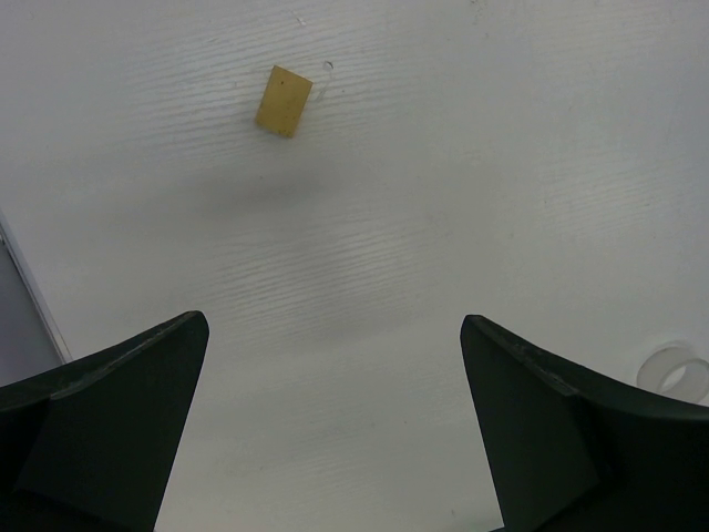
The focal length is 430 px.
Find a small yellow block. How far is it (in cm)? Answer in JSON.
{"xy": [286, 93], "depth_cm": 22.9}
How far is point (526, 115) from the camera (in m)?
0.265
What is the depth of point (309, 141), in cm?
24.9
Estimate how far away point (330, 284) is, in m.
0.280
